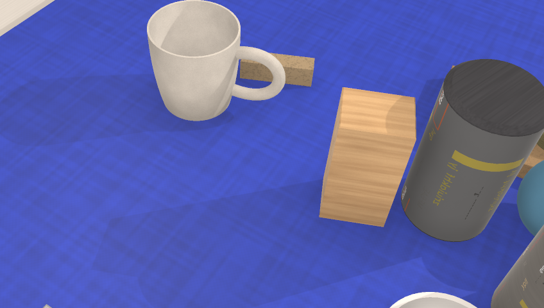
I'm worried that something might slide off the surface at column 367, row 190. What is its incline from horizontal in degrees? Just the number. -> 90
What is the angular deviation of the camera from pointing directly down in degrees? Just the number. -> 41
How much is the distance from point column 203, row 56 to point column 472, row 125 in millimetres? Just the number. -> 197
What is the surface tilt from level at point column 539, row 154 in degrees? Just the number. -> 0
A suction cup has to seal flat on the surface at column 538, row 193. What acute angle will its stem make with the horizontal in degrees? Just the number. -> 27
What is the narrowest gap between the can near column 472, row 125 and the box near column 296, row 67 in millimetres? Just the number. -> 125
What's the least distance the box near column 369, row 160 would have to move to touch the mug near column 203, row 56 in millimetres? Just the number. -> 70
